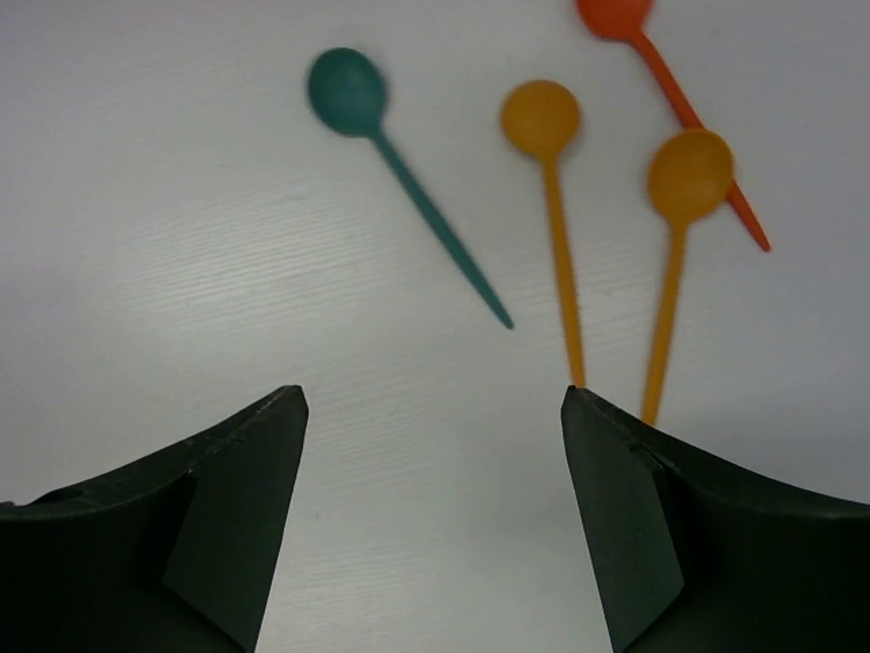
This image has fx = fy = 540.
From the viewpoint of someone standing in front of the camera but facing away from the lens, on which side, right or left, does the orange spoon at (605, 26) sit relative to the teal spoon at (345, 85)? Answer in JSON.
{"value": "right"}
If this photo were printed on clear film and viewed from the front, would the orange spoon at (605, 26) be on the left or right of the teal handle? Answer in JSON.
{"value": "right"}
